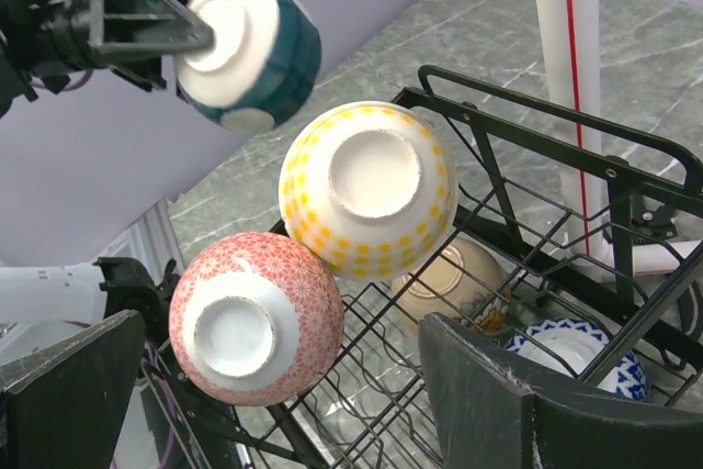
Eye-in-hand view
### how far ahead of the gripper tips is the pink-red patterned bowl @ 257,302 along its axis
7 cm.

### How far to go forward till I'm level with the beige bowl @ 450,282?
18 cm.

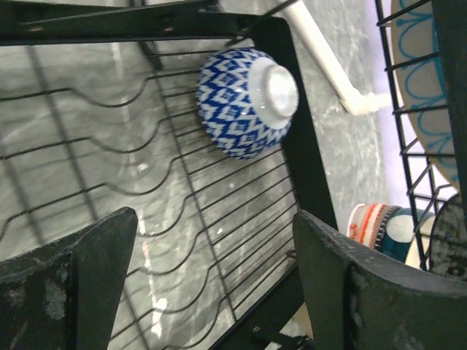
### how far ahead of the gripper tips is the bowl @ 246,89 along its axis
16 cm.

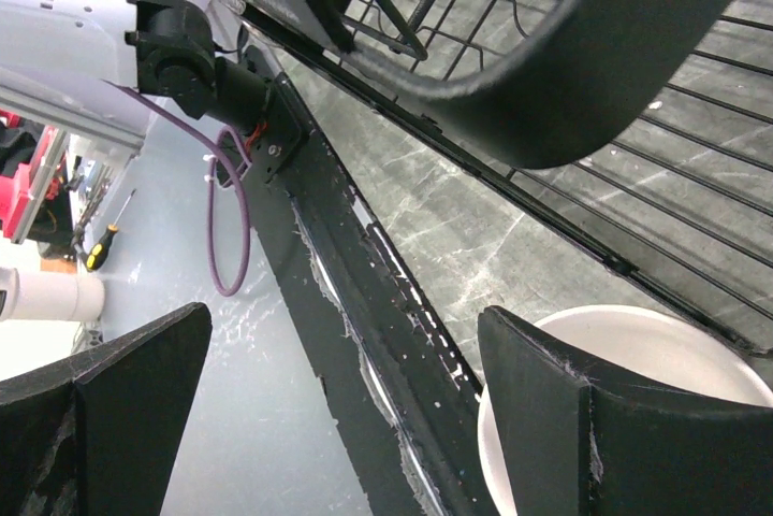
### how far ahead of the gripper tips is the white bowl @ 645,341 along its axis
1 cm.

